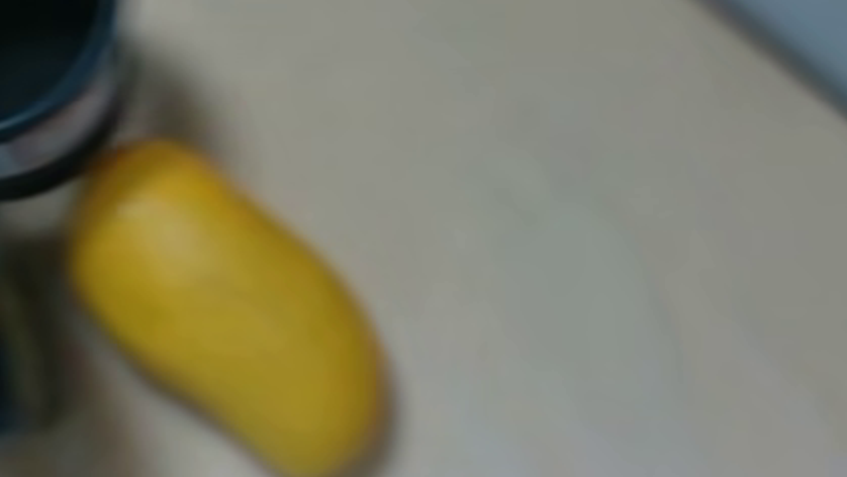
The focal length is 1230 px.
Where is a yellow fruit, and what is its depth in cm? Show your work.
Position in the image: (217, 300)
Edge pixels: (84, 190), (375, 434)
Size in pixels = sqrt((375 - 84)**2 + (434 - 190)**2) = 380 px
Physical size ~ 11.3 cm
Depth = focal length * physical size / size in pixels = 1230 * 11.3 / 380 = 36.6 cm
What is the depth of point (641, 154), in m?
0.435
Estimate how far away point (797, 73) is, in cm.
45.1
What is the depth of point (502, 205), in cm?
42.4
